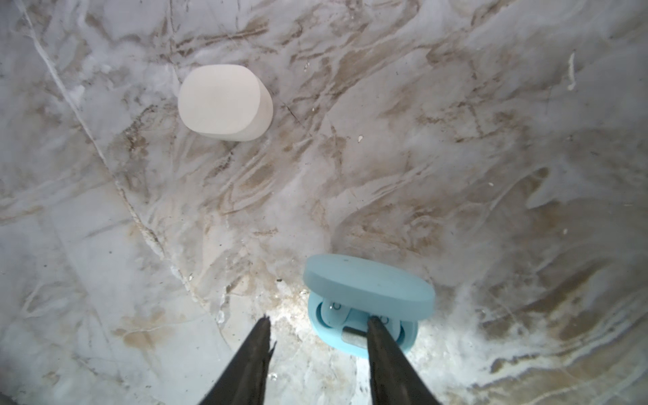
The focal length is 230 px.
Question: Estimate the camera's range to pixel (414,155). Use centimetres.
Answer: 13.4

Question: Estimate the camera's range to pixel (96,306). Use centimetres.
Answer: 19.3

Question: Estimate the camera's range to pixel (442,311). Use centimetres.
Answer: 12.9

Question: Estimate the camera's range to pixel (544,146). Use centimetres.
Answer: 11.9

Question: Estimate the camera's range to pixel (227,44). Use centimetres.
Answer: 16.7

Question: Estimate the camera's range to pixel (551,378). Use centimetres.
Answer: 11.6

